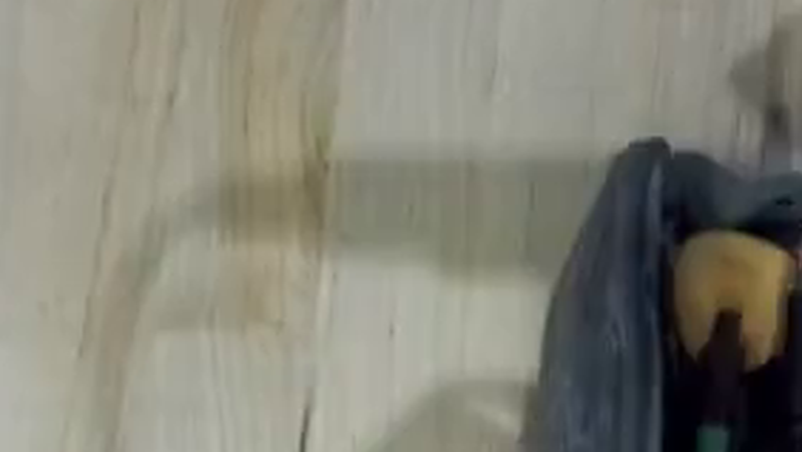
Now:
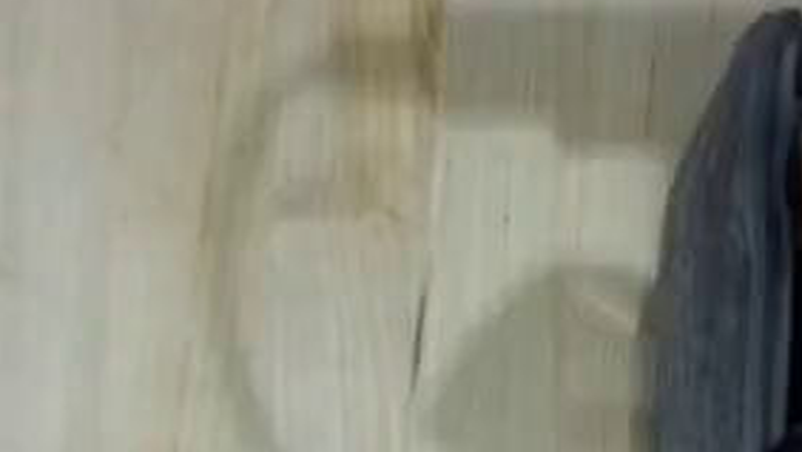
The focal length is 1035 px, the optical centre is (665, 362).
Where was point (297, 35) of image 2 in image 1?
[186, 157]
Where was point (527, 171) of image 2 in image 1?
[412, 286]
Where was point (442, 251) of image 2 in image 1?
[327, 363]
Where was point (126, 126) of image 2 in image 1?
[7, 242]
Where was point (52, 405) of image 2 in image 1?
out of view
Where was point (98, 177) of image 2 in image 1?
out of view
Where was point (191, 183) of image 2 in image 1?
[73, 298]
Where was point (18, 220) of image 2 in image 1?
out of view
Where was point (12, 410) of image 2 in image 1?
out of view
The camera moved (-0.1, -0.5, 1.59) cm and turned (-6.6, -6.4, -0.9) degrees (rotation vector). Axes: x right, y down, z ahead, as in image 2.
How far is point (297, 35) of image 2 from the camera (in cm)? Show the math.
Match in image 1: (186, 157)
Lens distortion: small
Without the rotation = (186, 157) rotated by (6.6, 6.4, 0.9) degrees = (312, 35)
Shift in x = 312 - 297 = 15 px
Pixels from centre = 312 - 665 = -353 px
Depth = (focal length * move right - pixels from centre * move ahead) / shift = (1035 * (-0.1) - (-353) * 1.59) / 15 = (-103.5 - (-561.27)) / 15 = 457.77 / 15 = 30.5 cm
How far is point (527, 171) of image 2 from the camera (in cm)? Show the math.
Match in image 1: (412, 286)
Lens distortion: small
Without the rotation = (412, 286) rotated by (6.6, 6.4, 0.9) degrees = (531, 164)
Shift in y = 164 - 171 = -7 px, too small to triangulate
Depth: about 30.2 cm
